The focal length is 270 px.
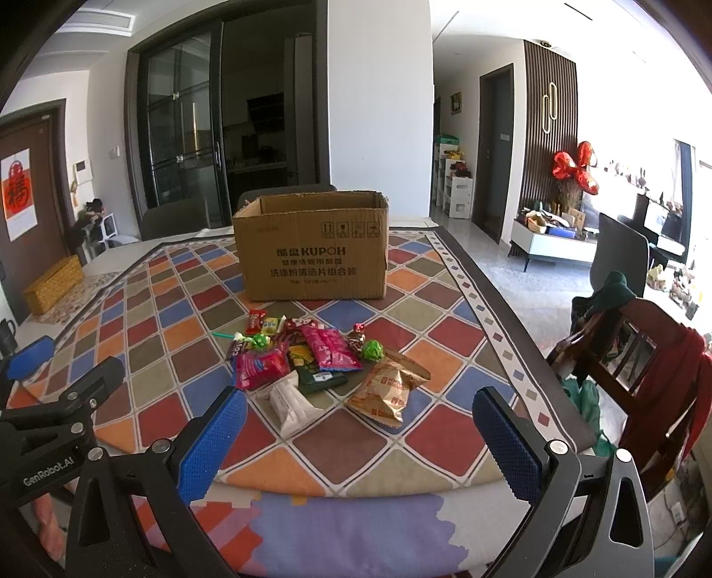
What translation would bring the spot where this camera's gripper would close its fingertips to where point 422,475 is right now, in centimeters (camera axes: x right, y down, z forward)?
(5.2, 11.0, 7.1)

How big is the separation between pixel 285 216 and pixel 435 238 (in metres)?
0.460

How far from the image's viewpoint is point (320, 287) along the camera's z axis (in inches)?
16.98

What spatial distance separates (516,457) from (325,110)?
1.654 metres

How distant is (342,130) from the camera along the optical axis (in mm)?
1311

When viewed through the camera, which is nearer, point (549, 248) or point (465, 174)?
point (549, 248)

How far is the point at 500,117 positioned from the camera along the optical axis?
245.6 centimetres

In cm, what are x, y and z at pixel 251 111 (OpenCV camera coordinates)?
(-143.7, -258.7, 275.4)

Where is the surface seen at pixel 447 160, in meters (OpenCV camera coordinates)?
(1.242, -2.066, 3.363)

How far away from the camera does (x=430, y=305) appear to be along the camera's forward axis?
17.01 inches

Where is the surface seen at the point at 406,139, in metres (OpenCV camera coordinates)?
(0.264, -0.956, 1.348)

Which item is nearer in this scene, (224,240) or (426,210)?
(224,240)

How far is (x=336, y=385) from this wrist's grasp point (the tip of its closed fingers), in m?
0.180

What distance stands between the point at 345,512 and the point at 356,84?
1.708 metres

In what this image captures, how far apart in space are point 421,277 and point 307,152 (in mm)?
1443

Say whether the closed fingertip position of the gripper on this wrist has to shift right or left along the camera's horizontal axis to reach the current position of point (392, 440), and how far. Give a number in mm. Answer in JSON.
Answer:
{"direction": "right", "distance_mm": 29}

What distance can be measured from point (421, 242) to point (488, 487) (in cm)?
59.1

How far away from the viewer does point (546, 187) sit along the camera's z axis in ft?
6.719

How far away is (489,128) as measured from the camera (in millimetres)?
2712

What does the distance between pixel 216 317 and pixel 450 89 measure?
4844mm

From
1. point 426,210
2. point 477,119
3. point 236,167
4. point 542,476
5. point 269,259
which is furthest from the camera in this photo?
point 236,167

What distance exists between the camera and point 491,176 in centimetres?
302.8

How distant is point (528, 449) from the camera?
6.2 cm

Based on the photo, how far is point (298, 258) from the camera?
0.400 m

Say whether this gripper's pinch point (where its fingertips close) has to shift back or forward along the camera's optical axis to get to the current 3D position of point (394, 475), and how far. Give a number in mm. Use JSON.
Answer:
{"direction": "forward", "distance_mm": 73}

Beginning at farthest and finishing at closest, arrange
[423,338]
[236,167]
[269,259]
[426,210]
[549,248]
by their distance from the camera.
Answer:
[236,167] → [549,248] → [426,210] → [269,259] → [423,338]

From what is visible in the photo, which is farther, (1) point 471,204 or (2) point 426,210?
(1) point 471,204
